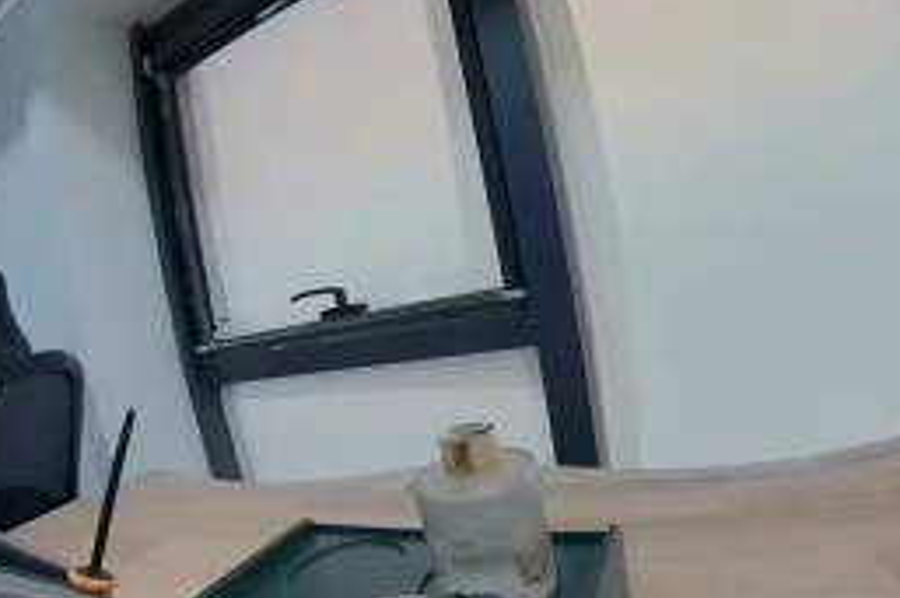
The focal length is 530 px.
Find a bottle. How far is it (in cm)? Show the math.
Pixel: (478, 498)
Opposite edges: (426, 523), (540, 504)
Size in pixels = √((540 − 426)² + (523 − 504)²) = 116 px
Actual size ≈ 5.6 cm
Distance = focal length × actual size / size in pixels = 530 × 5.6 / 116 = 25.6 cm
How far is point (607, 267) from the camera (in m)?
0.86
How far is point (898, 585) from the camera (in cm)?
27.0
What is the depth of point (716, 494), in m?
0.46
